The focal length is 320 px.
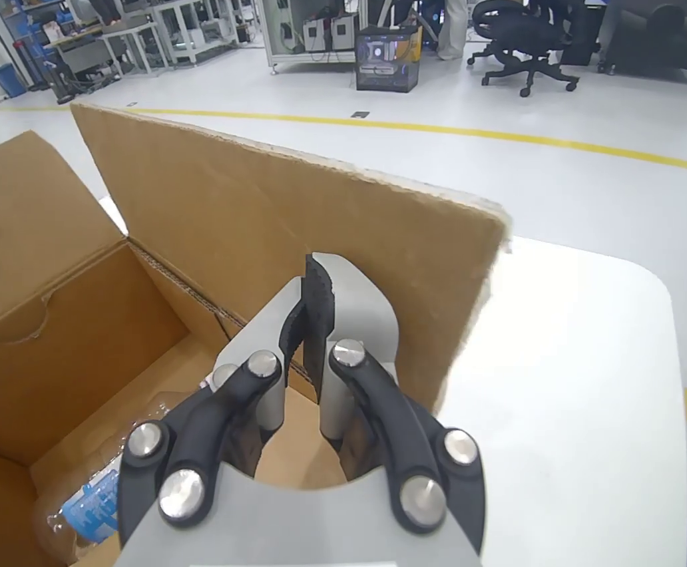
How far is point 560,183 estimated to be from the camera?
61.23 inches

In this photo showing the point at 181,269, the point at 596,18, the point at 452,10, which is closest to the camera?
the point at 181,269

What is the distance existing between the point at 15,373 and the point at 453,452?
1.214 feet

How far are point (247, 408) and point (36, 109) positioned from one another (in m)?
5.700

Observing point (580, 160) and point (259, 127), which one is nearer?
point (580, 160)

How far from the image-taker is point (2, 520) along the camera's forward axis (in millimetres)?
208

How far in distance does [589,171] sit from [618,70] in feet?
5.567

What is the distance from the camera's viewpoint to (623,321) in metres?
0.369

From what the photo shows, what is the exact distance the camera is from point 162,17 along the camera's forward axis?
3.739 metres

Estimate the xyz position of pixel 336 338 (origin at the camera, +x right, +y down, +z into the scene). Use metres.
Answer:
(-0.003, 0.016, 0.090)

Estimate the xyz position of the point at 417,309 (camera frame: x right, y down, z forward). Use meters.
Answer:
(0.023, 0.009, 0.108)

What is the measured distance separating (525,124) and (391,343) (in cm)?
238.2

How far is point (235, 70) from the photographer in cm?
345.7

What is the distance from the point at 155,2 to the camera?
3733 millimetres

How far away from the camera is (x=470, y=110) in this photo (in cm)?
217.0

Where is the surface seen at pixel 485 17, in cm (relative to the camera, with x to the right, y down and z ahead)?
(106.7, -199.2, 236.0)

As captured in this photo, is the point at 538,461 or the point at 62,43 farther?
the point at 62,43

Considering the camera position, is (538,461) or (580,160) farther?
(580,160)

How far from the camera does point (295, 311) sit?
0.105 m

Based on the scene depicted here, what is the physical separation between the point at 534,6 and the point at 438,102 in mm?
943

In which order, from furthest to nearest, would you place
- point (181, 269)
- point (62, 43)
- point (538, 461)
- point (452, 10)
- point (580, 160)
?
point (62, 43)
point (452, 10)
point (580, 160)
point (538, 461)
point (181, 269)

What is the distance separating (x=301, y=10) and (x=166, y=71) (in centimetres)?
228.5

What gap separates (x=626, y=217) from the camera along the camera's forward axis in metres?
1.372
